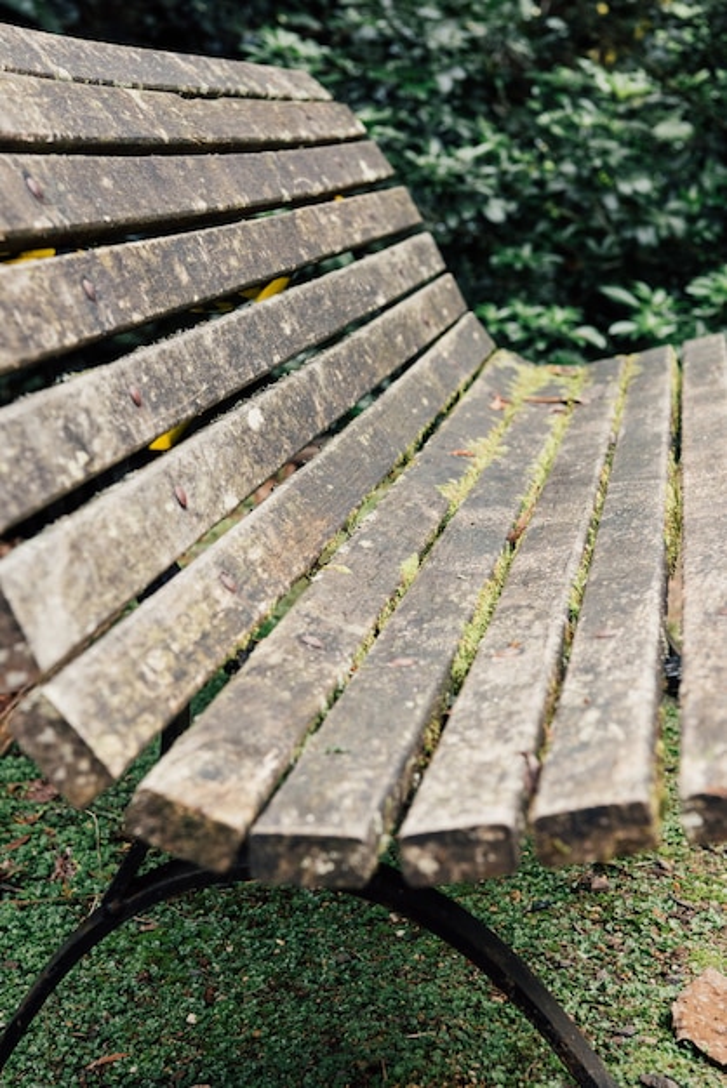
### I'd like to know how much farther the point at column 609, row 894 is than the point at column 266, row 539 from where the camera is. (Unit: m) Format: JSON
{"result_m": 0.45}

### Find the depth of the weathered wood plank at column 513, row 675. (Unit: m) Format: JSON
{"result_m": 1.42}

### Report the depth value at the point at column 28, row 431. (Unit: m) Format: JSON
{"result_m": 1.31}

### Estimate how far from the lens the point at column 402, row 694 is. (Unit: m) Format: JSON
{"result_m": 1.40}

### Give me the direct distance from the point at column 402, row 694 to the weathered wood plank at column 513, row 675. (Unit: m) Format: JSON
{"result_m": 0.10}

